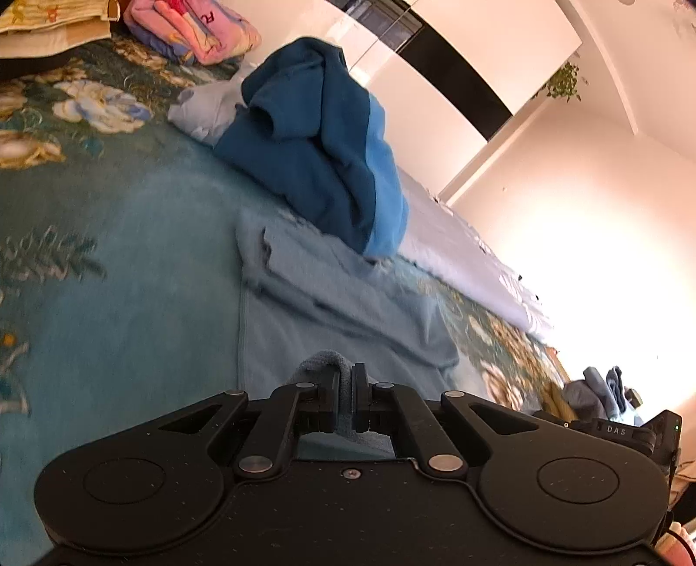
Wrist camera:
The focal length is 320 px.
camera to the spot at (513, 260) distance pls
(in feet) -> Approximately 9.1 feet
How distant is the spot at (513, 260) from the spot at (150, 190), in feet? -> Approximately 9.9 feet
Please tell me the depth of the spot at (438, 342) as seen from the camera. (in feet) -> Approximately 1.5 feet
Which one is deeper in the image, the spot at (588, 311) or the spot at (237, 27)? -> The spot at (588, 311)
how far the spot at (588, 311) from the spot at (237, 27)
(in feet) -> Approximately 8.8 feet
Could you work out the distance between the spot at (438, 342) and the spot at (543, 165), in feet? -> Approximately 10.7 feet
